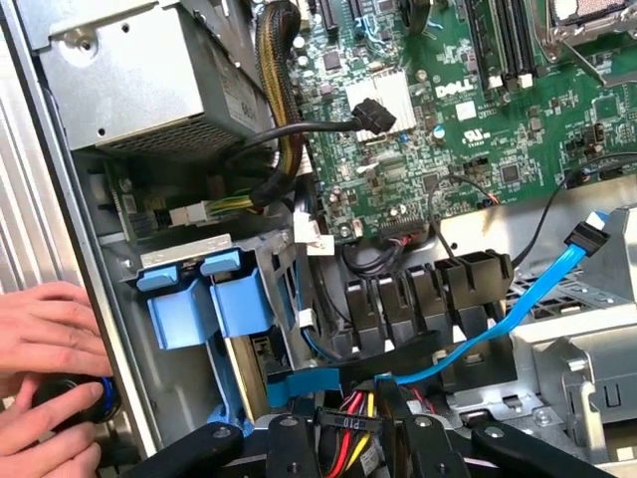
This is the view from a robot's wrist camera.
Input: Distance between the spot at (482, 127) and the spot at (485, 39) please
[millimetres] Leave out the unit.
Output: 60
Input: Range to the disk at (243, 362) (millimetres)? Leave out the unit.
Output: 191
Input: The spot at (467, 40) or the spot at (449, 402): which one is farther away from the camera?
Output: spot at (467, 40)
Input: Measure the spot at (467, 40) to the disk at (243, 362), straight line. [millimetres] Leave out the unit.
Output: 270
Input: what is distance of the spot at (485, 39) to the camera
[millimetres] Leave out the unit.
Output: 270
